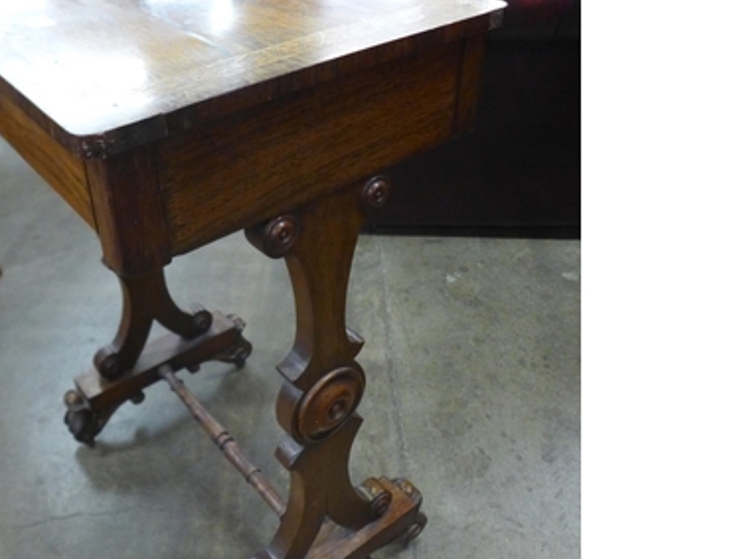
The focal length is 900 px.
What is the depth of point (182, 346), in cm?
150.4
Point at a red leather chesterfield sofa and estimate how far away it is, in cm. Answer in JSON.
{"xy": [524, 54], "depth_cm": 168.2}
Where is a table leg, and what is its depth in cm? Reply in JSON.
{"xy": [313, 439], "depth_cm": 104.7}
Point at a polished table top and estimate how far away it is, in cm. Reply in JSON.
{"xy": [184, 34], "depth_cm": 90.0}
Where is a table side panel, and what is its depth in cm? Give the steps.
Pixel: (311, 145)
Endpoints: (165, 204), (473, 70)
Size in pixels = √((473 - 165)² + (204 - 70)²) = 336 px
Real size ≈ 32.2 cm
Depth = focal length · real size / size in pixels = 900 · 32.2 / 336 = 86.3 cm
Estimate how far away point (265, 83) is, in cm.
78.1
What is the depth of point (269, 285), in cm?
182.1
